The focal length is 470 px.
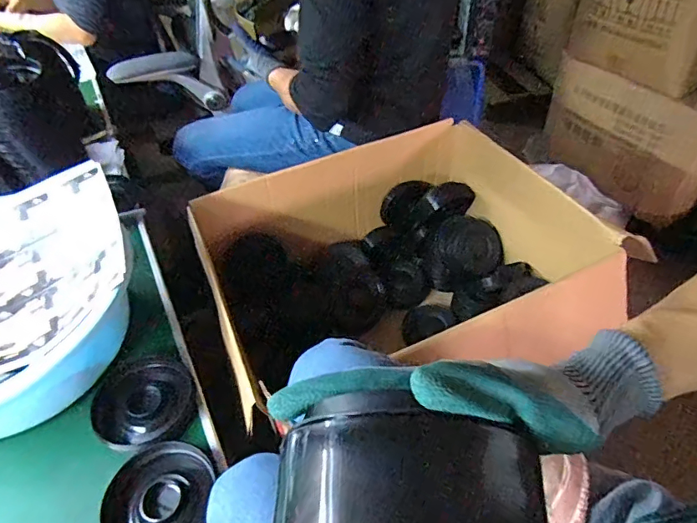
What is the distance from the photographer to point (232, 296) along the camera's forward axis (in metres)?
1.027

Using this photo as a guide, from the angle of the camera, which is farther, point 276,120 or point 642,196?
point 642,196

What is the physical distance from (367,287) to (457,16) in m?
0.977

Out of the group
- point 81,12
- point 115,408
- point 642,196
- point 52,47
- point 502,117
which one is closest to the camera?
point 115,408

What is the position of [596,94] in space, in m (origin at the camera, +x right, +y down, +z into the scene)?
(0.879, -0.591, 1.672)

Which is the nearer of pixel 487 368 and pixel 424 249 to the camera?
pixel 487 368

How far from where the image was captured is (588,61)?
66.70 inches

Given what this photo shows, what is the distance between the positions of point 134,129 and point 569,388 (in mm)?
1647

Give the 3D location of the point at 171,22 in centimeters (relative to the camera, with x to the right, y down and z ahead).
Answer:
(-71.4, -96.4, 191.4)

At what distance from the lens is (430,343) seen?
0.628 meters

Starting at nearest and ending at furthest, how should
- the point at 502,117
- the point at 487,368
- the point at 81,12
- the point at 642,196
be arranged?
the point at 487,368
the point at 81,12
the point at 642,196
the point at 502,117

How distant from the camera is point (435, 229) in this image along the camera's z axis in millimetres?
1099

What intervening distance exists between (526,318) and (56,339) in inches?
25.12

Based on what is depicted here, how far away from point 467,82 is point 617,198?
2.361 feet

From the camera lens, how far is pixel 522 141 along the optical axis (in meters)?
2.190

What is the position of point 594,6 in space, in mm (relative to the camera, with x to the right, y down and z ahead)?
(841, -872, 1612)

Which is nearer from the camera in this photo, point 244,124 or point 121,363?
point 121,363

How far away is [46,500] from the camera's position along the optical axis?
54.4cm

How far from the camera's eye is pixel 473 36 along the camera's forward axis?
156.5 centimetres

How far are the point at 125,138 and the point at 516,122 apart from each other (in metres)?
1.658

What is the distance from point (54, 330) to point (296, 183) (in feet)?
1.725

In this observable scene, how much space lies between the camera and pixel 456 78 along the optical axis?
168.4 cm

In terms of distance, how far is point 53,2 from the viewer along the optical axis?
1492mm
